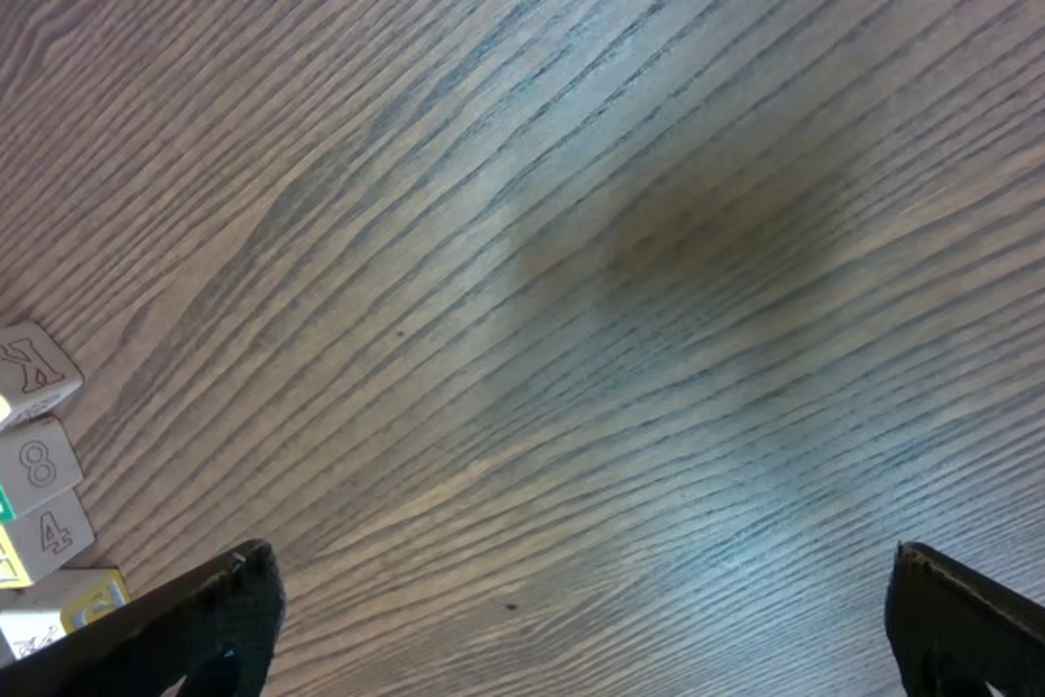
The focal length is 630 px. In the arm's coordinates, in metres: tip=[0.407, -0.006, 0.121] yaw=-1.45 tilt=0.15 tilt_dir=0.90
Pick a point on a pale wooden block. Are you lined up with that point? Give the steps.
Pale wooden block: pixel (20, 550)
Where the gripper would land: (621, 328)
Gap right in the image ≈ -0.234 m
Gap up in the image ≈ -0.093 m
Image right, in the arm's axes = (cos(yaw), sin(yaw)) = (cos(-1.45), sin(-1.45)) = (0.121, -0.993)
Image up, in the arm's axes = (-sin(yaw), cos(yaw)) = (0.993, 0.121)
Move = gap right × image right + gap up × image up = -0.234 × (0.121, -0.993) + (-0.093) × (0.993, 0.121) = (-0.121, 0.221) m
Target = tip + move = (0.407, -0.006) + (-0.121, 0.221) = (0.286, 0.215) m
Length of the move = √((-0.121)² + 0.221²) = 0.252 m
Lined up (within 0.02 m)? 0.252 ≥ 0.02, so no
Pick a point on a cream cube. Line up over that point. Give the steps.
Cream cube: pixel (26, 376)
Where the gripper would land: (621, 328)
Gap right in the image ≈ -0.220 m
Gap up in the image ≈ -0.023 m
Image right, in the arm's axes = (cos(yaw), sin(yaw)) = (cos(-1.45), sin(-1.45)) = (0.121, -0.993)
Image up, in the arm's axes = (-sin(yaw), cos(yaw)) = (0.993, 0.121)
Move = gap right × image right + gap up × image up = -0.220 × (0.121, -0.993) + (-0.023) × (0.993, 0.121) = (-0.049, 0.216) m
Target = tip + move = (0.407, -0.006) + (-0.049, 0.216) = (0.358, 0.210) m
Length of the move = √((-0.049)² + 0.216²) = 0.221 m
Lined up before moving (within 0.02 m)? 0.221 ≥ 0.02, so no
